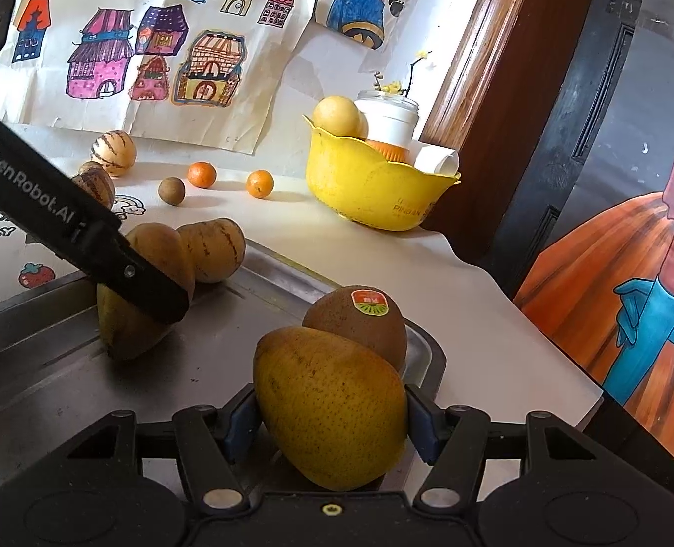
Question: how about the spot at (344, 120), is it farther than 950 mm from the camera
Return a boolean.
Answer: False

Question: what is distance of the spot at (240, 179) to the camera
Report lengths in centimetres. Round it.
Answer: 46 cm.

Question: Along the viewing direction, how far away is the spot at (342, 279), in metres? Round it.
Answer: 0.32 m.

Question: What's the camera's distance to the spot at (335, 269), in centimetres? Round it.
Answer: 33 cm.

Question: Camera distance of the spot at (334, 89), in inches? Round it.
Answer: 20 in.

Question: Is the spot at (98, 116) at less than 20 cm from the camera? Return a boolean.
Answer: False

